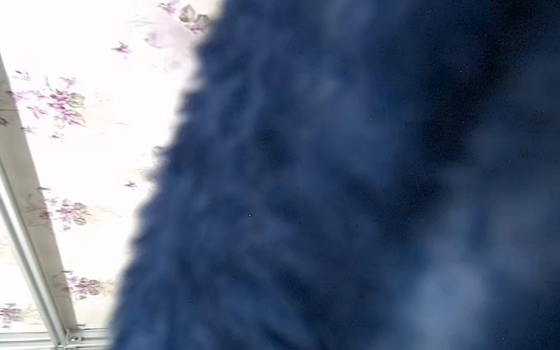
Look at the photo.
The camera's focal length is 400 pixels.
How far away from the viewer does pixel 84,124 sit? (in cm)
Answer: 52.7 cm
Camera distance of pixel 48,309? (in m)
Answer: 0.769 m
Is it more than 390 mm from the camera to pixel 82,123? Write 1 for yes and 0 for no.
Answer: 1
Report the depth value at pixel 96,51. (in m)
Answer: 0.460 m
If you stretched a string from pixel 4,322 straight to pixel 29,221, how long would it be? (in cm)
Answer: 38.0 cm
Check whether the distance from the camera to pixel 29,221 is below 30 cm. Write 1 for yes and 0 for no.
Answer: 0
